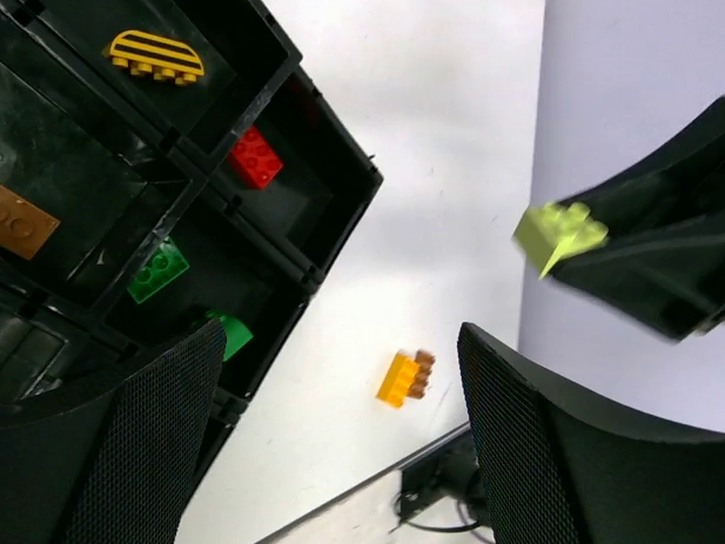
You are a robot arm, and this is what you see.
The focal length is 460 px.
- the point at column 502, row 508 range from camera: 10.1 centimeters
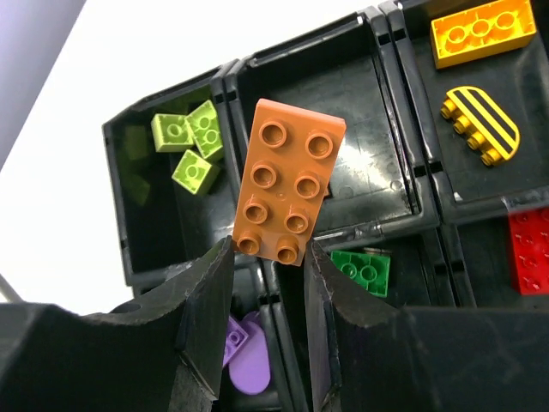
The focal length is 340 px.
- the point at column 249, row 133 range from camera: 25.2 centimeters
